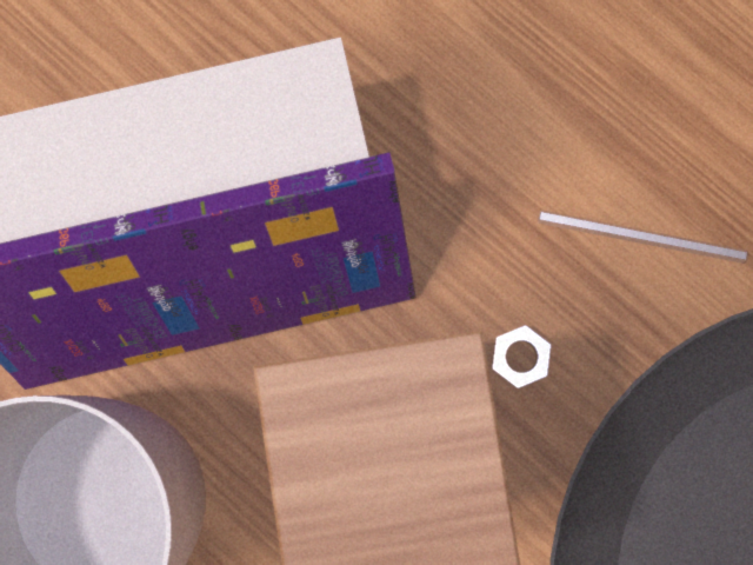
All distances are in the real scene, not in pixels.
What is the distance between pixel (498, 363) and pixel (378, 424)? 14 centimeters
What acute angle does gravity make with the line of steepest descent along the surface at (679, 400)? 66°
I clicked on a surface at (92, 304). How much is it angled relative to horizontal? 65°
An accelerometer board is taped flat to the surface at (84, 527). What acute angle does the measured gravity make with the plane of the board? 90°
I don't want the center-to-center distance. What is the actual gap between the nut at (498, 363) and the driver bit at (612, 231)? 4 centimeters
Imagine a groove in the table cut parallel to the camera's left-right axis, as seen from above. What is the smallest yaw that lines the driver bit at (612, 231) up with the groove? 11°
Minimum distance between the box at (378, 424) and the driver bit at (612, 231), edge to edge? 6 centimeters
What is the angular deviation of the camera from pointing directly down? 5°
